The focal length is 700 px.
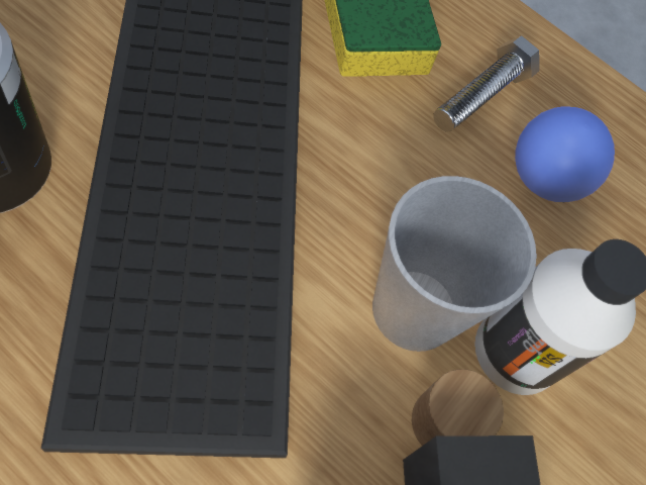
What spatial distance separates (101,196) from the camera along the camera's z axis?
0.439 m

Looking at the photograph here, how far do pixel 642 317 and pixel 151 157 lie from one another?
1.143 ft

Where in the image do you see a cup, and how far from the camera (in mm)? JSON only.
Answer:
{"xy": [450, 262], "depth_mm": 438}

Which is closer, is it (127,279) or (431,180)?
(431,180)

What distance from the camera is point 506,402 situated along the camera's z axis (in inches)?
16.97

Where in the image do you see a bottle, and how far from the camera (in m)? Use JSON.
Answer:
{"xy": [563, 316], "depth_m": 0.351}

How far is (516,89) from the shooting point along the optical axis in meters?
0.550

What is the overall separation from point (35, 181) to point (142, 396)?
153mm

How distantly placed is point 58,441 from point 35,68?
263 mm

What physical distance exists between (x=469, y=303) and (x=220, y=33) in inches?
10.40

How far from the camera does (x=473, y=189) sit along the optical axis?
1.259ft

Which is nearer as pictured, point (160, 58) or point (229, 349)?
point (229, 349)

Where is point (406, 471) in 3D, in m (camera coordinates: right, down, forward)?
(0.048, 0.131, 0.398)

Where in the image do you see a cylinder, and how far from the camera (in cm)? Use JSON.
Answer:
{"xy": [457, 407], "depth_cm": 38.4}

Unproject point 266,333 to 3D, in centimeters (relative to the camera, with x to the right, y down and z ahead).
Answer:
(-3.3, 5.4, 41.1)

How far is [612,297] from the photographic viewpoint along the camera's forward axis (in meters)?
0.331

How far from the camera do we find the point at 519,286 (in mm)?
359

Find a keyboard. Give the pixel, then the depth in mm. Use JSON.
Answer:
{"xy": [188, 239], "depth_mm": 434}

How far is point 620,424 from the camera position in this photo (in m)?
0.435

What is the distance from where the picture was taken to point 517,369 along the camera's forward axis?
405 millimetres

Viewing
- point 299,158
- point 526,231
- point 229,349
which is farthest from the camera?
point 299,158
